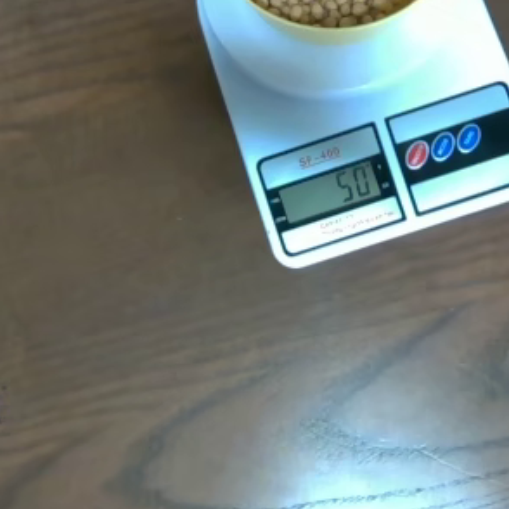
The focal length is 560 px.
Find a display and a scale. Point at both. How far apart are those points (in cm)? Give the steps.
Display: at (341, 187), depth ≈ 30.4 cm
Scale: at (385, 128), depth ≈ 30.3 cm
Difference in the image plane ≈ 3.9 cm
Depth difference = 30.4 − 30.3 = 0.1 cm
Distance = √(difference in the image plane² + depth difference²) = √(3.9² + 0.1²) = 3.9 cm
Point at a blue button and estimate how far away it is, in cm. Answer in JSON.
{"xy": [470, 134], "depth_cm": 30.0}
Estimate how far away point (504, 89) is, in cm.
30.0
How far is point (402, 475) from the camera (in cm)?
29.8
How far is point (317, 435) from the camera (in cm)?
30.5
